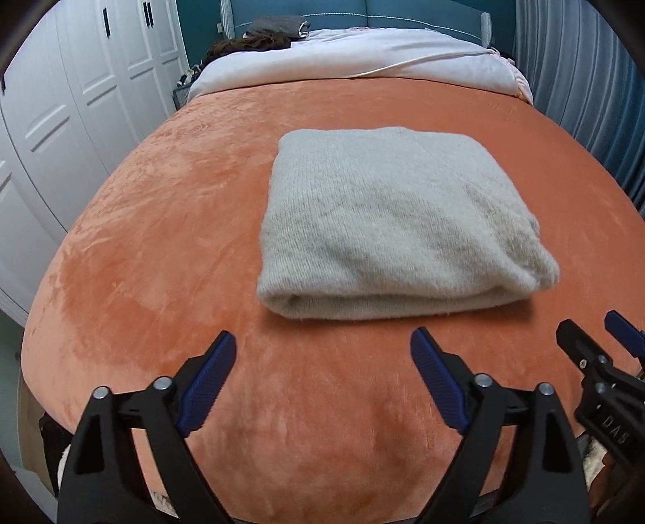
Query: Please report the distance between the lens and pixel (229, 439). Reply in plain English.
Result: Roughly 13.6 centimeters.
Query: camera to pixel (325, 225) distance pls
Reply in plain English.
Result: Somewhere near 16.4 centimeters.
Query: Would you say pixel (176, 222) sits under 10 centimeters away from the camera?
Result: No.
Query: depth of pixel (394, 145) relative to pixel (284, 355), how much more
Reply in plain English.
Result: 6.0 centimeters more distance.
